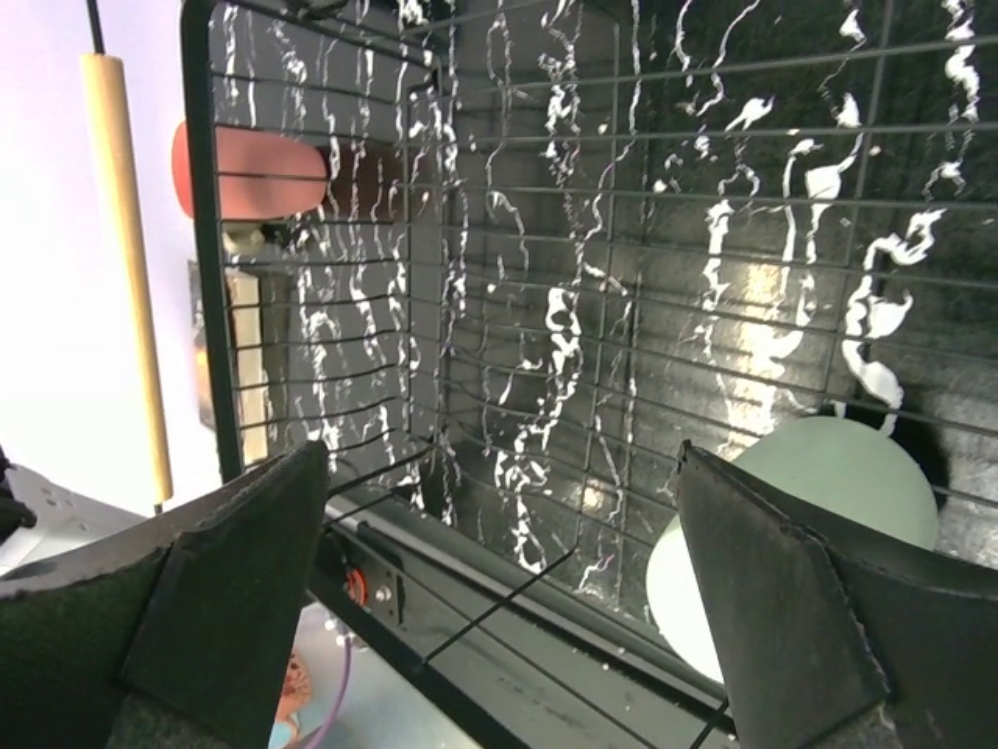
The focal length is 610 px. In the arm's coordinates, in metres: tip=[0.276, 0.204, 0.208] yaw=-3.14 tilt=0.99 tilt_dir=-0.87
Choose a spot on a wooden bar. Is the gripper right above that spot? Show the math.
Wooden bar: pixel (130, 267)
Spot straight below the gripper: (793, 367)
Error right in the image ≈ -0.278 m
Error up in the image ≈ 0.050 m
Image right, in the arm's axes = (cos(yaw), sin(yaw)) = (cos(-3.14), sin(-3.14)) = (-1.000, -0.002)
Image up, in the arm's axes = (-sin(yaw), cos(yaw)) = (0.002, -1.000)
Move = error right × image right + error up × image up = -0.278 × (-1.000, -0.002) + 0.050 × (0.002, -1.000) = (0.278, -0.049) m
New position = tip + move = (0.276, 0.204) + (0.278, -0.049) = (0.554, 0.155) m
Distance to move = √(0.278² + (-0.049)²) = 0.282 m
Lined up (within 0.02 m)? 0.282 ≥ 0.02, so no
